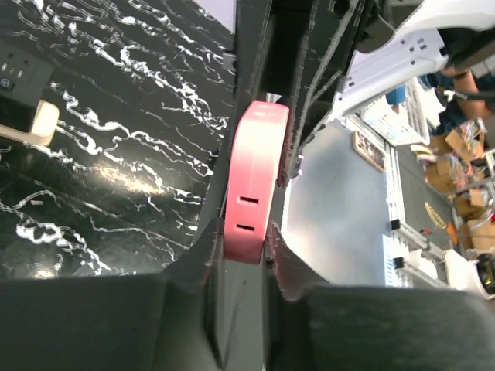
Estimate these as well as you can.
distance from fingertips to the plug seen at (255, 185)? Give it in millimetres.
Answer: 46
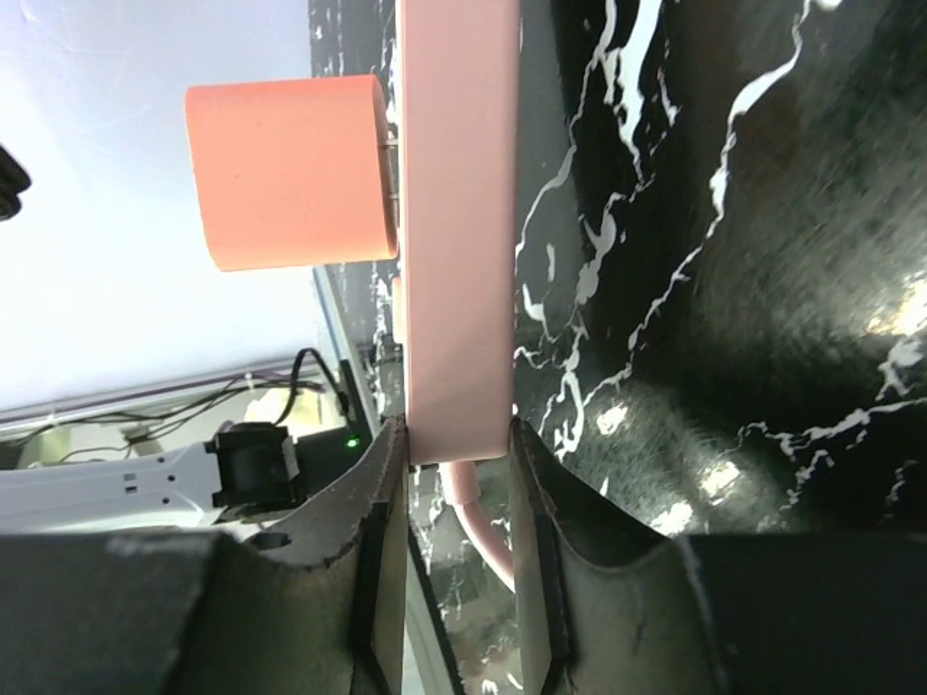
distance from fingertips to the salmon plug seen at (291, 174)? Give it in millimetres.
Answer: 75
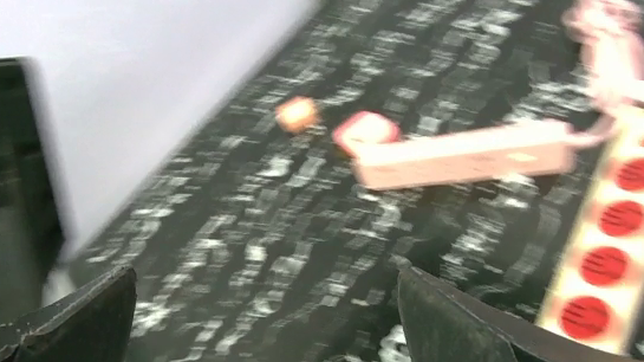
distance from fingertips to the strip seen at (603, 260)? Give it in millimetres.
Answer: 320
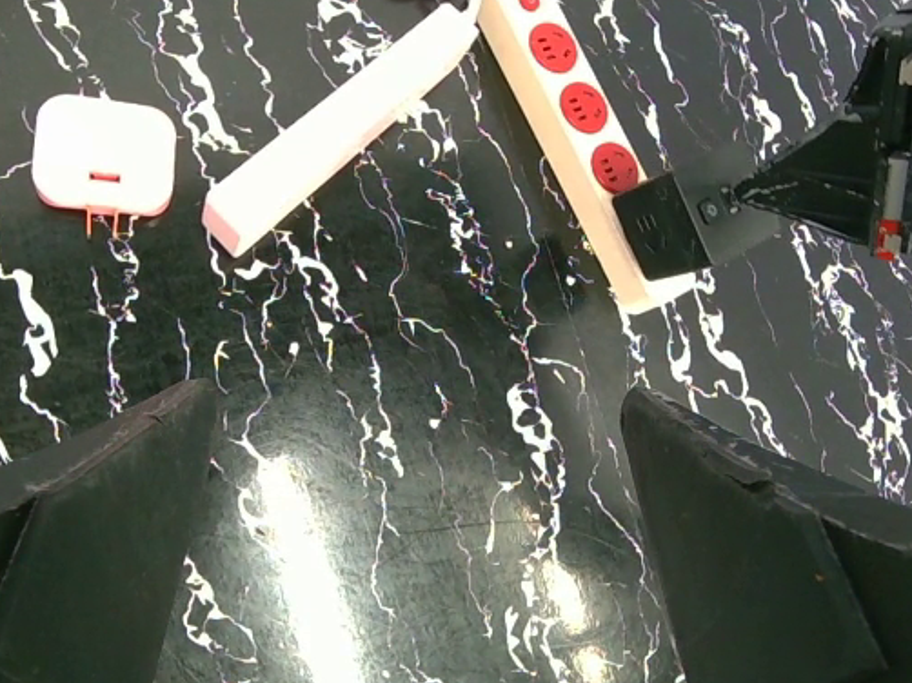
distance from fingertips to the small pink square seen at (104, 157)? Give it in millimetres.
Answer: 275
